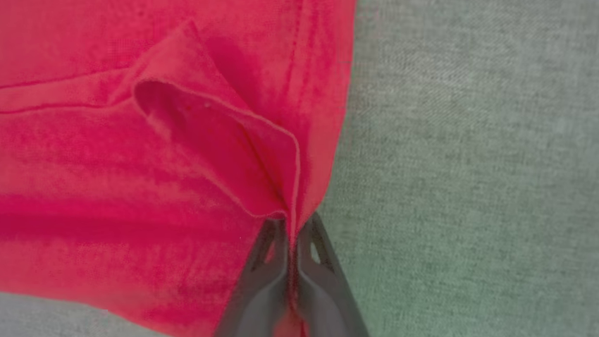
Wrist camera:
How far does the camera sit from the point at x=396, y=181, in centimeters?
10.8cm
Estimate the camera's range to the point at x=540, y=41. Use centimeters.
9.9cm
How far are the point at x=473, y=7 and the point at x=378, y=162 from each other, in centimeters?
5.3cm
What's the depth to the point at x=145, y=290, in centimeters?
11.8cm
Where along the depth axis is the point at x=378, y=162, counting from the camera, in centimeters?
10.8cm
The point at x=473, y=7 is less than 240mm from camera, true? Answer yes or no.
Yes
